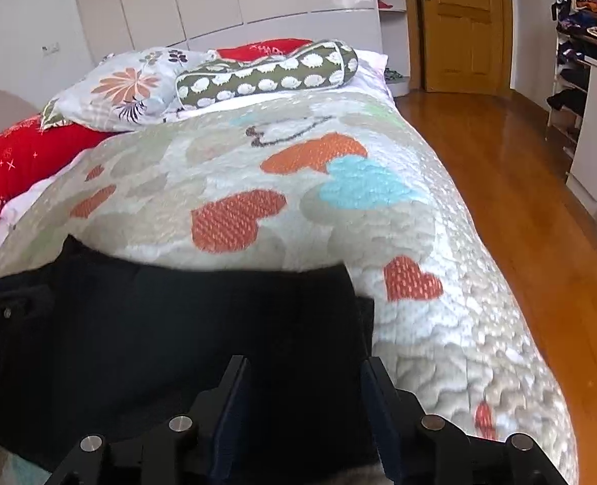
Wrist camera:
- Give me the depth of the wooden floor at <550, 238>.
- About 93.4 centimeters.
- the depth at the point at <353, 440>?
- About 12.0 centimeters.
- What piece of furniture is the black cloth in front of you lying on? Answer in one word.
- Bed
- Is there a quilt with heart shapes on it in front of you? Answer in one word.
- Yes
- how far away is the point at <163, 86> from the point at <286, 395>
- About 86.5 centimeters.
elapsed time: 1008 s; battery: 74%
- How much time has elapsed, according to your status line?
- The elapsed time is 1008 s.
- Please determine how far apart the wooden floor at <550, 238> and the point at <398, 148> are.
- About 103.1 centimeters.
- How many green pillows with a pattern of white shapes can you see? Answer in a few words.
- Just one
